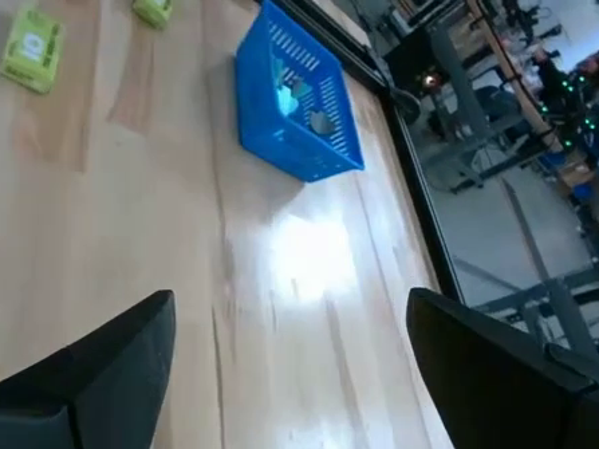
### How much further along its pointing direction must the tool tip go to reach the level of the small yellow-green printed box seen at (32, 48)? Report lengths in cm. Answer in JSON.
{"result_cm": 17.5}

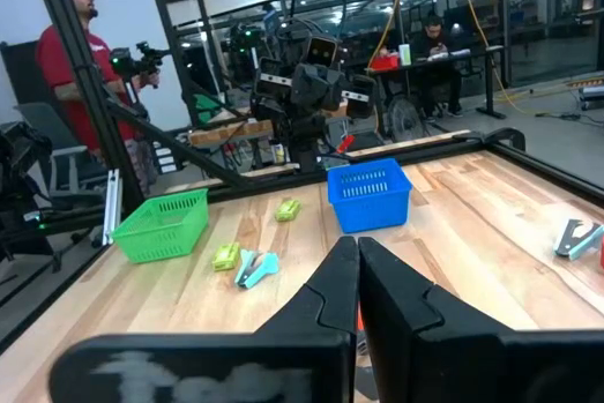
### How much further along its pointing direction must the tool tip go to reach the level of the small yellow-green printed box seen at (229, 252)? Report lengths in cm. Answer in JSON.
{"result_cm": 36.1}

